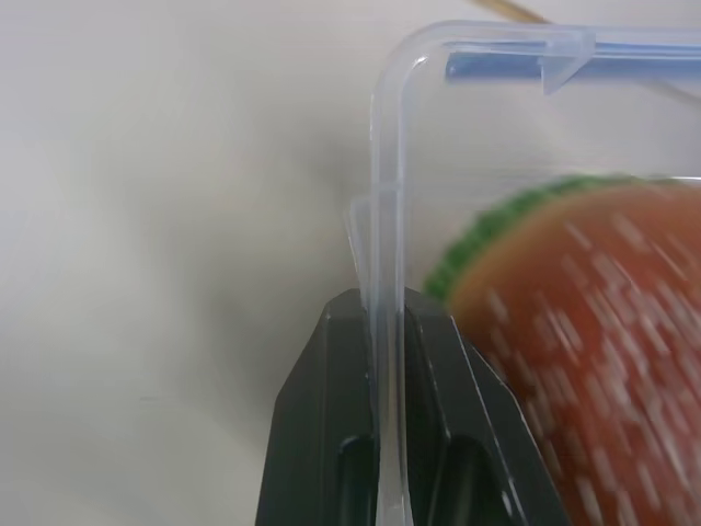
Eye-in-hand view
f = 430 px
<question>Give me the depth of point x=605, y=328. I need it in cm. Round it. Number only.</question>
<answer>7</answer>
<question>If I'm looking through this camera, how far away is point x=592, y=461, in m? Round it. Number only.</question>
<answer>0.07</answer>
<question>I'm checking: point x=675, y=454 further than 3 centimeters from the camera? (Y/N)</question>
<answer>Y.</answer>
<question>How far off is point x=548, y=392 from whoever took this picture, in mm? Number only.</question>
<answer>71</answer>
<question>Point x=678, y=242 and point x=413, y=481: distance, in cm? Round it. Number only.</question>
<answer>6</answer>
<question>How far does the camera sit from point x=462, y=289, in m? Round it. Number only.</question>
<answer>0.09</answer>
